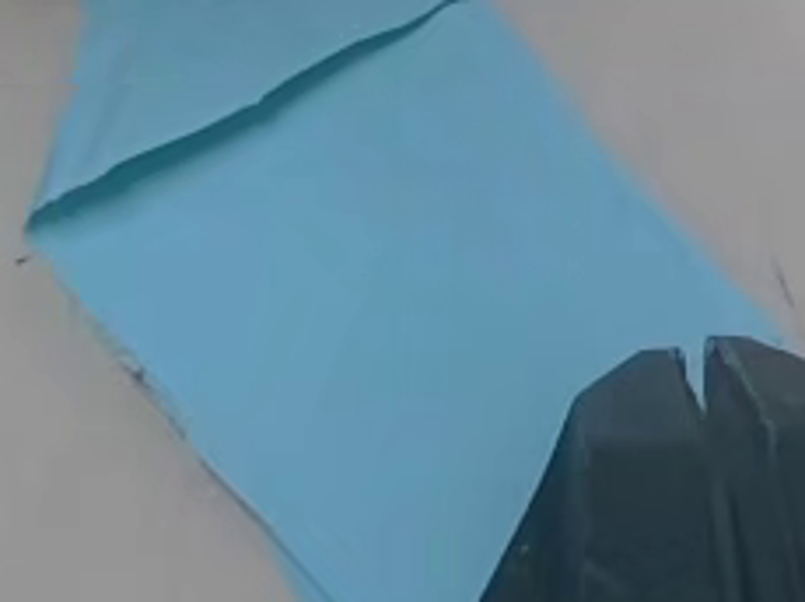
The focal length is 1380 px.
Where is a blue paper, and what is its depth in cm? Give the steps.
Position in the image: (330, 201)
Edge pixels: (175, 422), (557, 93)
Apparent span = sqrt((557 - 175)^2 + (422 - 93)^2) = 504 px
Physical span ≈ 4.0 cm
Distance = focal length * physical span / apparent span = 1380 * 4.0 / 504 = 11.0 cm
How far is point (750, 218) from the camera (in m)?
0.110
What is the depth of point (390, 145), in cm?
11.2
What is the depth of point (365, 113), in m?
0.114
